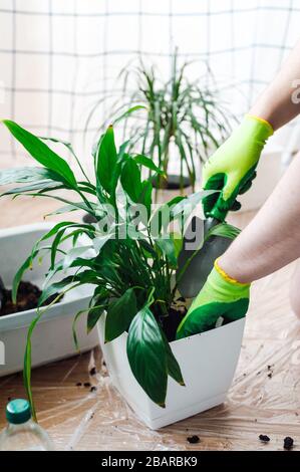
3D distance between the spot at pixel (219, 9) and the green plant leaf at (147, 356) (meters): 1.17
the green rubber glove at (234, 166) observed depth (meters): 1.66
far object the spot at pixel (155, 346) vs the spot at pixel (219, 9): spot at pixel (219, 9)
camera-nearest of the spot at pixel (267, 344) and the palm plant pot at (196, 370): palm plant pot at (196, 370)
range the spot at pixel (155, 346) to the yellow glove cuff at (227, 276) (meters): 0.18
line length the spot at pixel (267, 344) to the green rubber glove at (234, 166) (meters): 0.34
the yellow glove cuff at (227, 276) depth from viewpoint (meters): 1.47
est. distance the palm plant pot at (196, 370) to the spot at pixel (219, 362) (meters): 0.04
